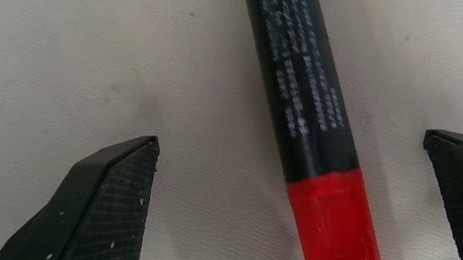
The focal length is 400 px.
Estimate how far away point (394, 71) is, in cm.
10.9
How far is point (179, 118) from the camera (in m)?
0.106
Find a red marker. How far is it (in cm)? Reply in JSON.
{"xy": [298, 80], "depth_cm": 9.1}
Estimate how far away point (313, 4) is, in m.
0.095
